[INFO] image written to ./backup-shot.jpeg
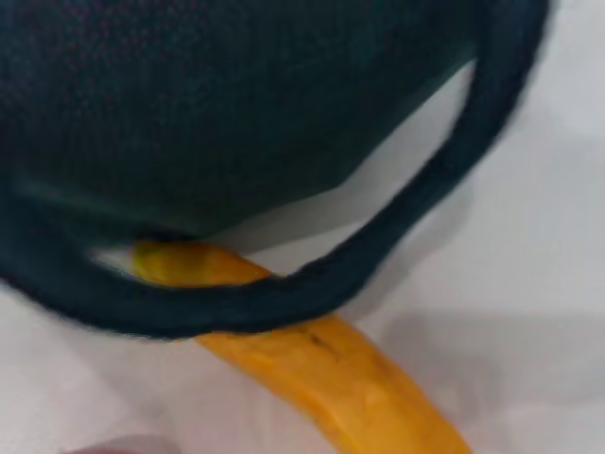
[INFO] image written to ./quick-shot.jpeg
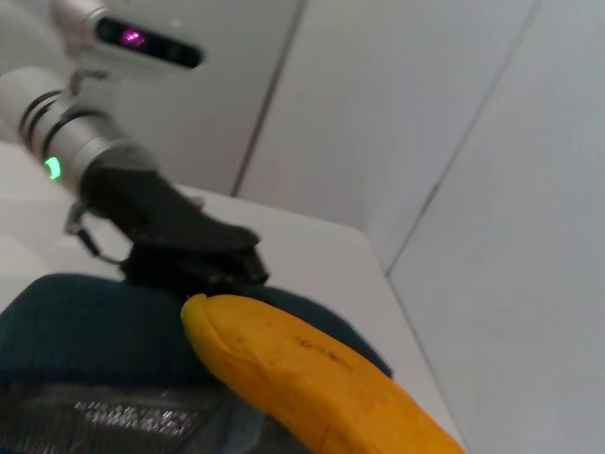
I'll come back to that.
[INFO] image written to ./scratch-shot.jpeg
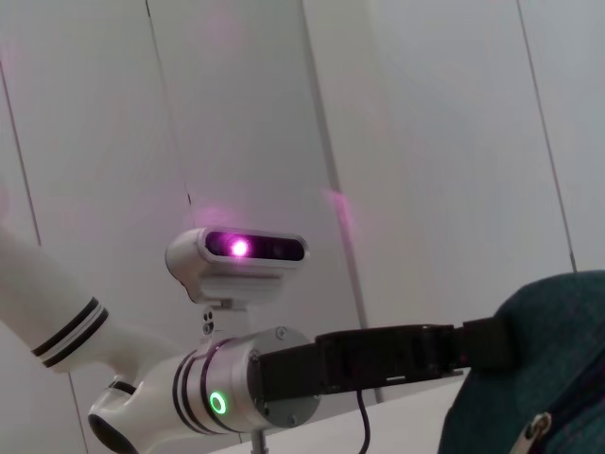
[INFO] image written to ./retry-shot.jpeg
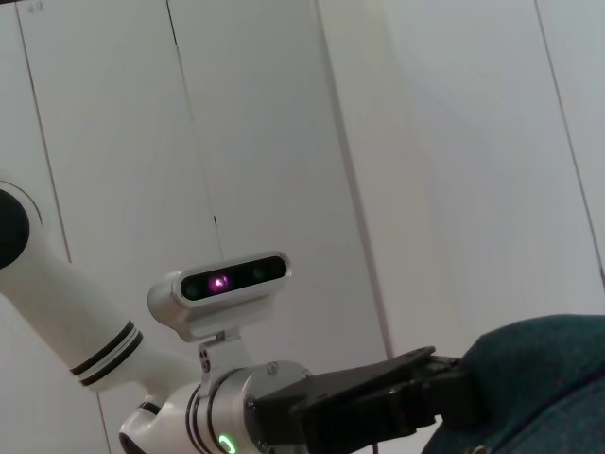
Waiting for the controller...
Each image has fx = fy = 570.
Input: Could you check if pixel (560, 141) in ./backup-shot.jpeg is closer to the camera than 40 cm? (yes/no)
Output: Yes.
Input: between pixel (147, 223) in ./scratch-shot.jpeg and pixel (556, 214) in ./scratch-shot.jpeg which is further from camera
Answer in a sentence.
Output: I'd go with pixel (147, 223) in ./scratch-shot.jpeg.
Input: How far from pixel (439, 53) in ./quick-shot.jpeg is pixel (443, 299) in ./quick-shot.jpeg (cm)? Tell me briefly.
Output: 31.3 cm or so.
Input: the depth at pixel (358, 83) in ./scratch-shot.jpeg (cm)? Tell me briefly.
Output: About 117.1 cm from the camera.
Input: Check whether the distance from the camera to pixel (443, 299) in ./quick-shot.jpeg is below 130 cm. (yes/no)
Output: Yes.
